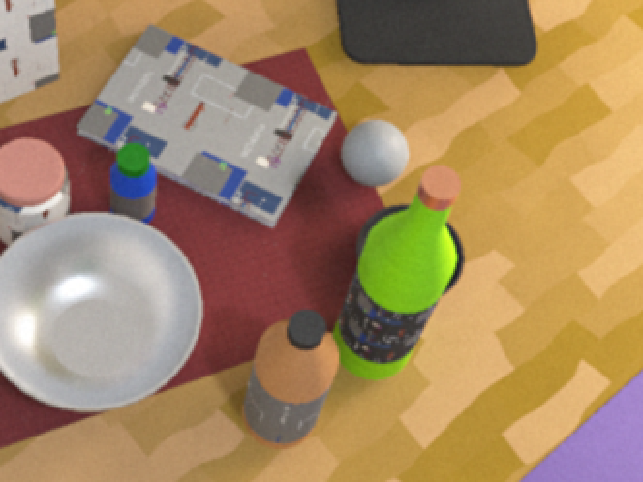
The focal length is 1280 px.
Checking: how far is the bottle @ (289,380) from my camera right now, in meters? That's 1.03m.
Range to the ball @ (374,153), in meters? The camera is 1.24m from the ball @ (374,153).
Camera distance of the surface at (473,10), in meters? Depth: 1.41m.
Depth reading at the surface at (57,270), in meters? It's 1.18m away.
